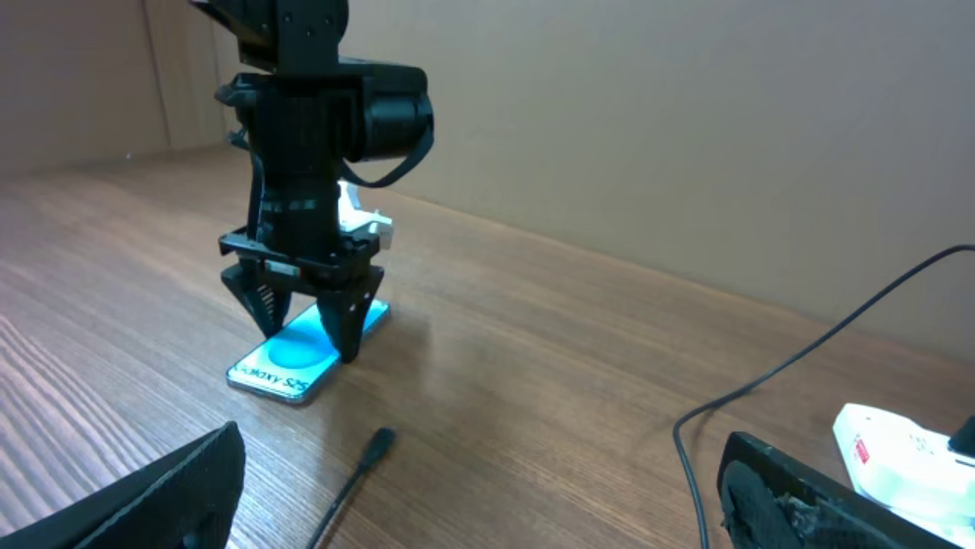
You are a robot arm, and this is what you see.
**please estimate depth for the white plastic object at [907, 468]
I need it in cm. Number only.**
30.2

